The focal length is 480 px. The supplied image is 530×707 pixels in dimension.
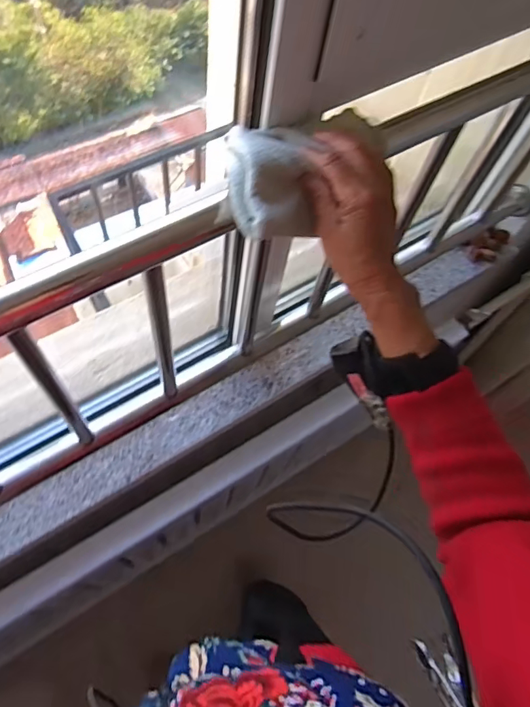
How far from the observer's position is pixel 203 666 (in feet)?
1.651

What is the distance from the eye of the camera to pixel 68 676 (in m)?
1.776

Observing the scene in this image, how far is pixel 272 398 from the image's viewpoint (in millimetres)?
858

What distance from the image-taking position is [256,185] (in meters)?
0.370

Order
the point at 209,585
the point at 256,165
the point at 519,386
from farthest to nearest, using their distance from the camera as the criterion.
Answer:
1. the point at 209,585
2. the point at 519,386
3. the point at 256,165

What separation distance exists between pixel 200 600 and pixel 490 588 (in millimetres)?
1462

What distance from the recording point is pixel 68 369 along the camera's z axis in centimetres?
81.5

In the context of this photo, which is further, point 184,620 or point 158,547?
point 184,620

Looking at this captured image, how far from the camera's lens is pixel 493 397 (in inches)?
56.68

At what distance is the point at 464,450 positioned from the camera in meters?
0.438

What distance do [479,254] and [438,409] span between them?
0.713 metres

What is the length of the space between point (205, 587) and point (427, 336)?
1.460 meters

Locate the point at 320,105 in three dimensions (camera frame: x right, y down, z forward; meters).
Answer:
(0.053, -0.245, 0.433)

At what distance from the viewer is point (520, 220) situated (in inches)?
39.41

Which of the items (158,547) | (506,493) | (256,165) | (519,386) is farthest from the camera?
(519,386)

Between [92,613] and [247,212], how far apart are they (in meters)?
1.852

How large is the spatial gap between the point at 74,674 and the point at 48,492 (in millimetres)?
1339

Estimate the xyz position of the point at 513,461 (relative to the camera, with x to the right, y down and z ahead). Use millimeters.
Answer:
(181, 69, 428)

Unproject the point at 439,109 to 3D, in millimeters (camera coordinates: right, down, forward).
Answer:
(182, -265, 494)

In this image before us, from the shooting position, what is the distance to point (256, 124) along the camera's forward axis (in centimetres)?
41.7

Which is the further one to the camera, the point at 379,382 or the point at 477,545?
the point at 379,382

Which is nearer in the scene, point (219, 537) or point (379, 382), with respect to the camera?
point (379, 382)

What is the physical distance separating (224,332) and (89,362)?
0.251 m
